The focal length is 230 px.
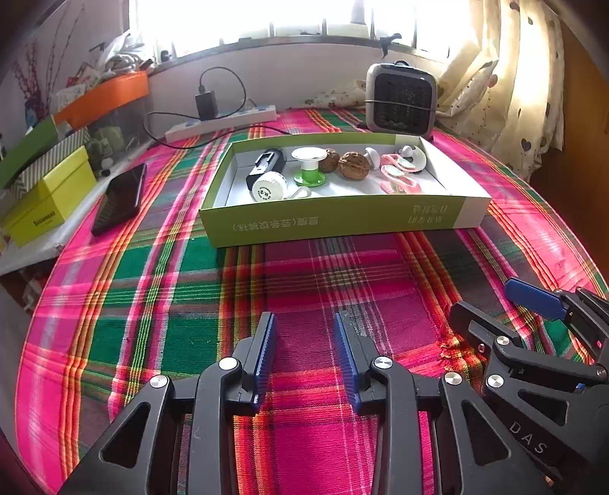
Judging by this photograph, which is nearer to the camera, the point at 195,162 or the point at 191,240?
the point at 191,240

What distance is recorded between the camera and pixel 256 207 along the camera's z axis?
0.479ft

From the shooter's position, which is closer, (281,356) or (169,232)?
(281,356)

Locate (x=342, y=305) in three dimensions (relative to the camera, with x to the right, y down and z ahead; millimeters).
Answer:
(22, 28, 136)

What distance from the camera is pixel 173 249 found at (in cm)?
17.6

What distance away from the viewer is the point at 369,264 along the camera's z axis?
0.513 ft

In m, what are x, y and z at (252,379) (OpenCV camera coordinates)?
(-0.018, 0.041, 0.072)

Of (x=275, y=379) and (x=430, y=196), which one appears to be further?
(x=430, y=196)

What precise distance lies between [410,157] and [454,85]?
0.478 meters

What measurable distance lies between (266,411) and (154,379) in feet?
0.187

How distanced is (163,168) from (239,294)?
0.294 metres

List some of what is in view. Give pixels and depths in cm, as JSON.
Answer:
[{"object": "black-and-white cylinder", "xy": [265, 179], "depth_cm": 18.3}]

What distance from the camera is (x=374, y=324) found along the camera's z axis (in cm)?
12.6

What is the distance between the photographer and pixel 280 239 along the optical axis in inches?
6.66

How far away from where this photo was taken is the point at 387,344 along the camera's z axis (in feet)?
0.384

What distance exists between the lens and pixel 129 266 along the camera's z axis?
0.544 feet

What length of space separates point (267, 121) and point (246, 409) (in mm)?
503

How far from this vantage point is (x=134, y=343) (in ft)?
0.388
